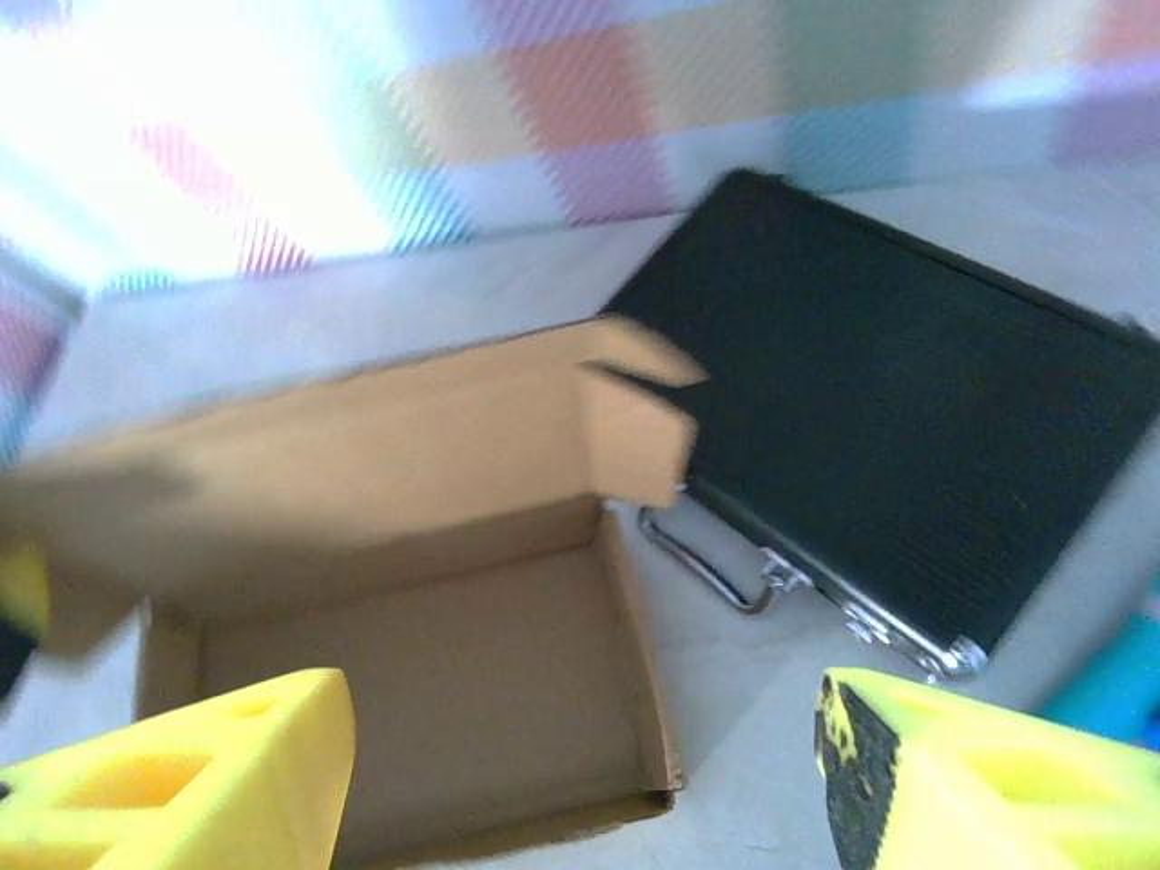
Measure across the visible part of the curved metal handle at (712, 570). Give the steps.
Physical size ≈ 9.5 cm
Endpoints: (638, 523), (767, 605)
Apparent size = √((767 − 638)² + (605 − 523)²) = 153 px
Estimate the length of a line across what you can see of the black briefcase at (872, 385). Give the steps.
Physical size ≈ 21.8 cm
Endpoints: (788, 587), (930, 246)
Apparent size = √((930 − 788)² + (587 − 246)²) = 369 px
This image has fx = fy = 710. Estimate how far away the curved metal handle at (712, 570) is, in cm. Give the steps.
Depth = focal length × physical size ÷ apparent size = 710 × 9.5 ÷ 153 = 44.1 cm
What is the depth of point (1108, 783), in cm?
6.3
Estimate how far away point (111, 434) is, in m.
0.278
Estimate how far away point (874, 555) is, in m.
0.359
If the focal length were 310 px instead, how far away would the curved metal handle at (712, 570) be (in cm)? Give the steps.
Depth = focal length × physical size ÷ apparent size = 310 × 9.5 ÷ 153 = 19.2 cm
